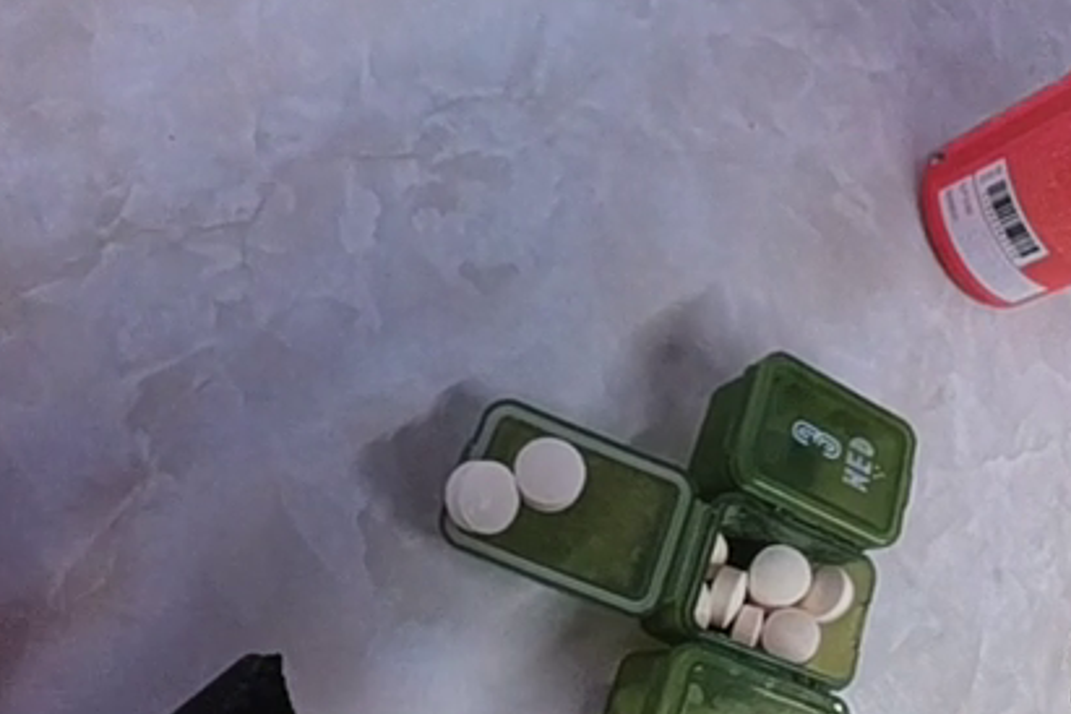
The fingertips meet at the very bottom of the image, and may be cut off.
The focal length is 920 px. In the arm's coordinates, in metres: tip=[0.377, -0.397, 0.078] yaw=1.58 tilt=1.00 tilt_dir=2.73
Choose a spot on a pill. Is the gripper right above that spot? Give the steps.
Pill: at (483, 501)
Where the gripper would land: (478, 684)
Error right in the image ≈ -0.005 m
Error up in the image ≈ 0.030 m
Image right, in the arm's axes = (cos(yaw), sin(yaw)) = (cos(1.58), sin(1.58)) = (-0.009, 1.000)
Image up, in the arm's axes = (-sin(yaw), cos(yaw)) = (-1.000, -0.009)
Move = error right × image right + error up × image up = -0.005 × (-0.009, 1.000) + 0.030 × (-1.000, -0.009) = (-0.030, -0.005) m
New position = tip + move = (0.377, -0.397) + (-0.030, -0.005) = (0.347, -0.402) m
Distance to move = √((-0.030)² + (-0.005)²) = 0.030 m
Lined up (within 0.02 m)? 0.030 ≥ 0.02, so no
